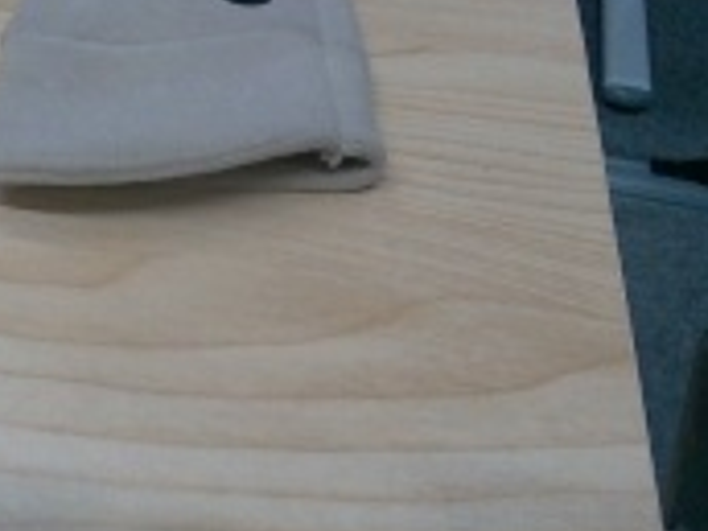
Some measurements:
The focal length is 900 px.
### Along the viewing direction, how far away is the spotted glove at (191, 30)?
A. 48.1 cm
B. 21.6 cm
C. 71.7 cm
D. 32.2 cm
B

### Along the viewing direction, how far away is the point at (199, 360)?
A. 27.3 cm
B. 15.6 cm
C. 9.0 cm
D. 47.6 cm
B

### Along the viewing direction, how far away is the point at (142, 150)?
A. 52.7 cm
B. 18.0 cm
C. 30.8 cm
B

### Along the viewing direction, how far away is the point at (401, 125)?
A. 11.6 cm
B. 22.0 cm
B

